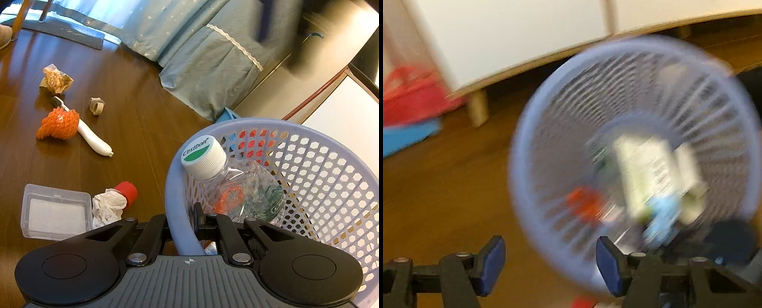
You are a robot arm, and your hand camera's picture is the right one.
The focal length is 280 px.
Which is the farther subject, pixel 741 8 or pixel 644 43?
pixel 741 8

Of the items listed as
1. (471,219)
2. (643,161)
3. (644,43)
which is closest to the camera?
(644,43)

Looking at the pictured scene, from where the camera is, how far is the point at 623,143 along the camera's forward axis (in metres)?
0.399

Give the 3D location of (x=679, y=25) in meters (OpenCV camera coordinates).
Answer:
(0.273, -0.333, 0.642)

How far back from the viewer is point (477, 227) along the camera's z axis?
476 millimetres

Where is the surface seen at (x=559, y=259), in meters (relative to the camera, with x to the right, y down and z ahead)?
(-0.012, 0.100, 0.257)

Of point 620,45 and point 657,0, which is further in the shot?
point 657,0

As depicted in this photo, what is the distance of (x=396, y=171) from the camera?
2.049 feet

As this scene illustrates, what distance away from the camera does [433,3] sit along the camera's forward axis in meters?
0.421

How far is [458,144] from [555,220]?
432 mm

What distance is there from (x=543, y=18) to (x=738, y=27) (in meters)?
0.746

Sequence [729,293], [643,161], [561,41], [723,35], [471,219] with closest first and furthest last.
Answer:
[729,293] < [643,161] < [471,219] < [561,41] < [723,35]

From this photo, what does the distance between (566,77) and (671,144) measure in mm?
204

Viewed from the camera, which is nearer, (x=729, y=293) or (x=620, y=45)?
(x=729, y=293)

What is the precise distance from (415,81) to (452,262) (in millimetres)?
725

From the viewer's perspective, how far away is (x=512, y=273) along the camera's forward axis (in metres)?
0.408

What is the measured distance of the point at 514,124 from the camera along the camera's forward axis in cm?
64.5

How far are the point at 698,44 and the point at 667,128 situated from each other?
21.62 inches

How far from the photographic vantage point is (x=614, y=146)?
15.50 inches

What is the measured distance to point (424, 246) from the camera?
46.5 cm

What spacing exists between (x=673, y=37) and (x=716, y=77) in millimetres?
670

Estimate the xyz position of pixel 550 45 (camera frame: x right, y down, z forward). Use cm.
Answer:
(-4.4, -22.8, 57.0)

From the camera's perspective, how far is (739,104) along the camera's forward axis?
22.9 centimetres
